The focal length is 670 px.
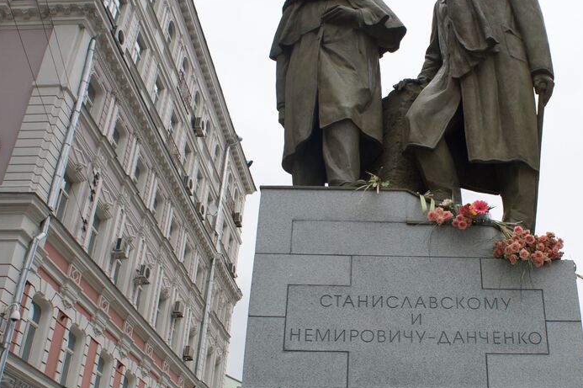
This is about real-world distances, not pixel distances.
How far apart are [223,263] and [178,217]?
33.5 feet

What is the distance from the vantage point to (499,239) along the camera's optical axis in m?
5.29

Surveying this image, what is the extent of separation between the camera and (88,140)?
85.9 feet

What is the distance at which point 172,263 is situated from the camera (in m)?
36.4

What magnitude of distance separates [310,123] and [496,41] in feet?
6.41

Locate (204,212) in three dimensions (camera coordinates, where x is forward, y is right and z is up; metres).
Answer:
(41.99, -5.21, -1.20)

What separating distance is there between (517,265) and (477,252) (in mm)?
339

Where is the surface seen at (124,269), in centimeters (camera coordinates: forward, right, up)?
(3004, -714, -334)

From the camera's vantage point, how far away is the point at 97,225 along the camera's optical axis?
28.3 metres

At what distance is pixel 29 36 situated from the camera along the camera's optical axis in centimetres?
2517

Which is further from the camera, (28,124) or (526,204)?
(28,124)

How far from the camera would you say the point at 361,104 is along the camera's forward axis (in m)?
6.62

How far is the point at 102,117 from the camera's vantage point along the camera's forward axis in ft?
90.3

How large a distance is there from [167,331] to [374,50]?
31216 mm

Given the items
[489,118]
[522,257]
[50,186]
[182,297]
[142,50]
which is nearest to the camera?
[522,257]

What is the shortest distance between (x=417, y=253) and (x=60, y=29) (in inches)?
900

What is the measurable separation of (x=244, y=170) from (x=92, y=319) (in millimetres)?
26871

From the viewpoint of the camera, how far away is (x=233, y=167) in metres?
50.1

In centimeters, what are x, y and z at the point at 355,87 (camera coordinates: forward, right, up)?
(671, 65, 104)

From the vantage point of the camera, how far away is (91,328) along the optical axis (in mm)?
25967

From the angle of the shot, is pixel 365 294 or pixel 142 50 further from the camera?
pixel 142 50

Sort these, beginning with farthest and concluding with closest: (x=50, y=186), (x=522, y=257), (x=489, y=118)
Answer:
1. (x=50, y=186)
2. (x=489, y=118)
3. (x=522, y=257)

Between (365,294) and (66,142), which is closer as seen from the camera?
(365,294)
